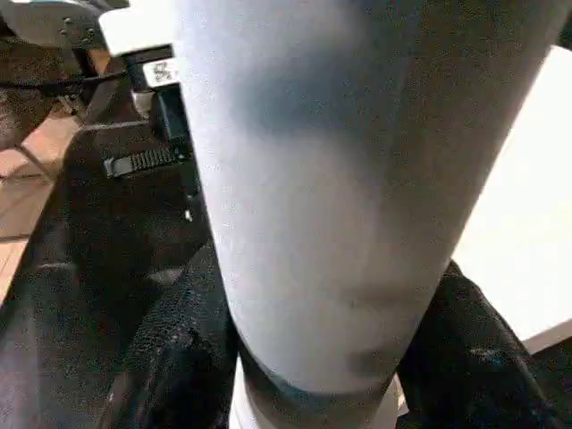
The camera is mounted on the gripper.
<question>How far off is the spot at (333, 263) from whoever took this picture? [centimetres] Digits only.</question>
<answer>5.7</answer>
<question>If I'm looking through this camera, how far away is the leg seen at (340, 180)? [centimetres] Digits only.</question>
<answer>4.8</answer>
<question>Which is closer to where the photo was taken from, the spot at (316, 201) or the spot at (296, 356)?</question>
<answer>spot at (316, 201)</answer>
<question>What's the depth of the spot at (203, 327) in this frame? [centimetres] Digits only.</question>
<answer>6.7</answer>
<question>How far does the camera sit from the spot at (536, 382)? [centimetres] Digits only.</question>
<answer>5.7</answer>
